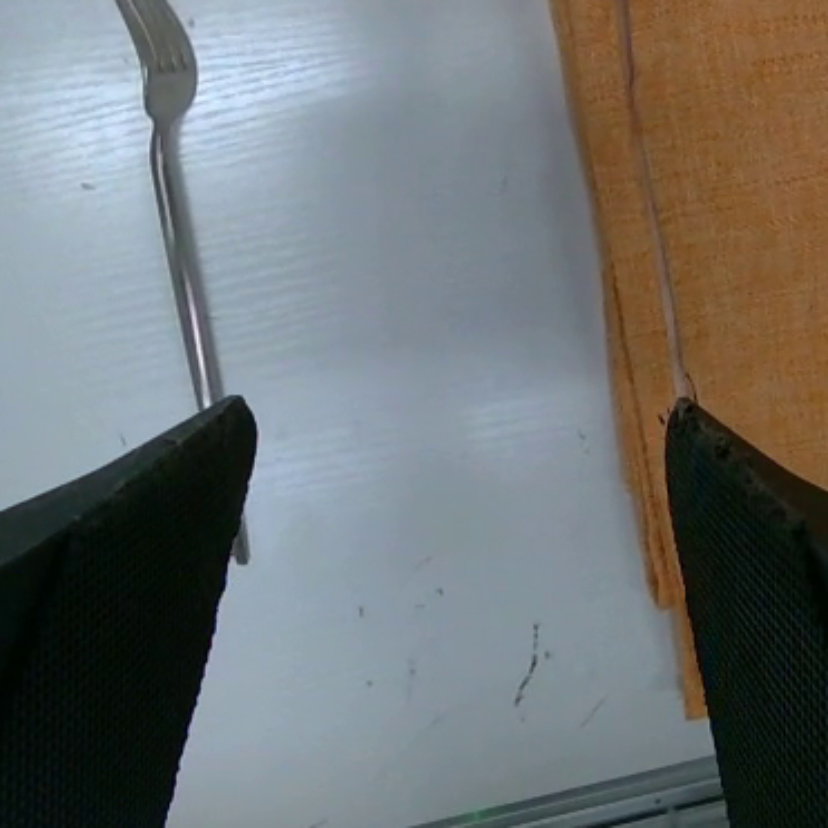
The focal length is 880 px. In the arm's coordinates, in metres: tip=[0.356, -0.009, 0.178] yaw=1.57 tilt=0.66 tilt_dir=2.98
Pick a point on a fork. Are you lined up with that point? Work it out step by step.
Fork: pixel (159, 36)
Where the gripper would land if it went straight down: (418, 252)
Gap right in the picture: about -0.081 m
Gap up in the picture: about 0.071 m
Picture right, in the arm's axes = (cos(yaw), sin(yaw)) = (cos(1.57), sin(1.57)) = (0.001, 1.000)
Picture up, in the arm's axes = (-sin(yaw), cos(yaw)) = (-1.000, 0.001)
Move = gap right * picture right + gap up * picture up = -0.081 * (0.001, 1.000) + 0.071 * (-1.000, 0.001) = (-0.071, -0.081) m
Goal = tip + move = (0.356, -0.009) + (-0.071, -0.081) = (0.285, -0.090) m
Distance to move = sqrt((-0.071)^2 + (-0.081)^2) = 0.108 m
Lined up (within 0.02 m)? 0.108 >= 0.02, so no
